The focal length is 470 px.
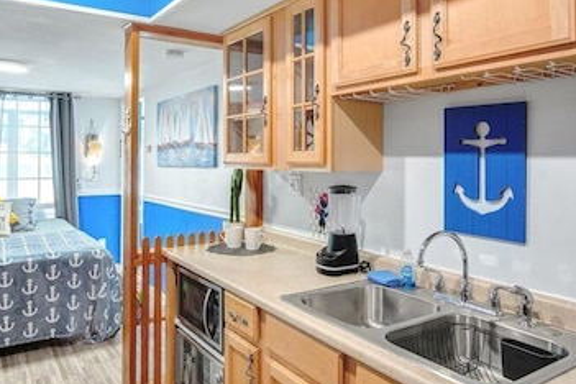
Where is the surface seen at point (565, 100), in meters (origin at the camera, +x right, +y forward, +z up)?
(0.88, 1.52, 0.30)

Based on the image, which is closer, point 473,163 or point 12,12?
point 473,163

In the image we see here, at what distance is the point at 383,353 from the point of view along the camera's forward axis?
1.33 metres

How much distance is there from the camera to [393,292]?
192 cm

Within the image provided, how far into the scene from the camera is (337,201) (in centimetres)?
240

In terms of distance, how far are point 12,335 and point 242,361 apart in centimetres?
223

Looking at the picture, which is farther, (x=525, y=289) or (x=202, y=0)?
(x=202, y=0)

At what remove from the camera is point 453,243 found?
1.87 m

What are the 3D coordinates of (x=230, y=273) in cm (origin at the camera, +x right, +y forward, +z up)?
(-27, 217, -36)

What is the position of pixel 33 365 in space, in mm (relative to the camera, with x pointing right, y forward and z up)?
(-1777, 3276, -1192)

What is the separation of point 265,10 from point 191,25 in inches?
20.1

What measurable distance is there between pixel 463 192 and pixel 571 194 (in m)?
0.37

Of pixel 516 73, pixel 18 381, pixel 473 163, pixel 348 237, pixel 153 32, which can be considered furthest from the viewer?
pixel 18 381

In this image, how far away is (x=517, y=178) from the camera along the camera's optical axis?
5.43ft

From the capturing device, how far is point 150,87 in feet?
16.2

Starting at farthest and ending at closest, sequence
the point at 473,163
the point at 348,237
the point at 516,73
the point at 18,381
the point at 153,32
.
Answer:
the point at 18,381
the point at 153,32
the point at 348,237
the point at 473,163
the point at 516,73

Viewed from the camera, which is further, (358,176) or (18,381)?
(18,381)

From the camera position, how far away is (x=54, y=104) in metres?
5.38

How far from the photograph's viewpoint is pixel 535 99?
5.25ft

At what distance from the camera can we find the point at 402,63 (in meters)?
1.64

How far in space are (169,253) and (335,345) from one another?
143 cm

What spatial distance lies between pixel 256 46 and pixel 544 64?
152 cm

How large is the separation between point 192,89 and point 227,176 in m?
0.96
